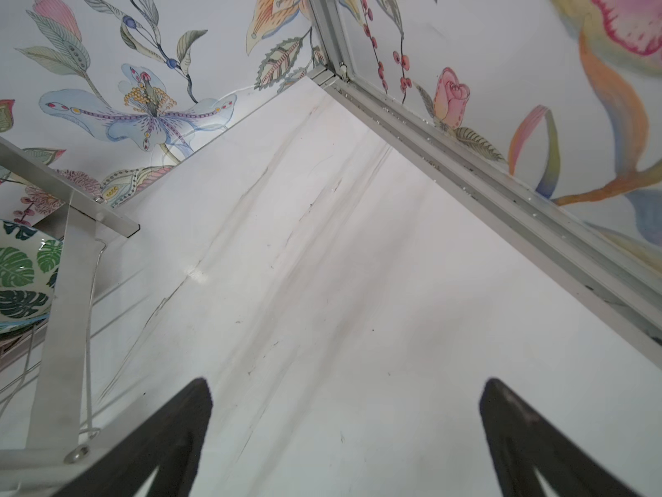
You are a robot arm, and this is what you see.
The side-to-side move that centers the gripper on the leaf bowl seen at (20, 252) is 34.8cm to the left.
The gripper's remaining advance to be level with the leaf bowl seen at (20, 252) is 19.3cm.
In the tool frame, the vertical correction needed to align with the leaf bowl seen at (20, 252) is 5.8cm down.
